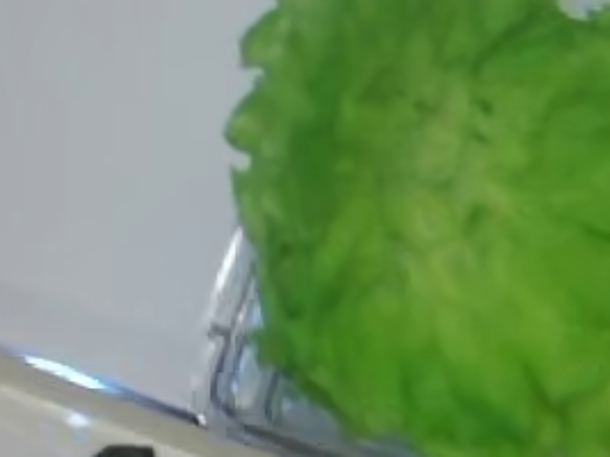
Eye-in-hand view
The actual distance between the point at x=414, y=247 and the point at x=147, y=39 is close to 17 cm.
The camera sees the point at x=138, y=245 at a depth of 36 cm.
The point at x=501, y=62 sits 27 cm from the camera.
The point at x=414, y=247 appears at a camera distance of 25 cm.
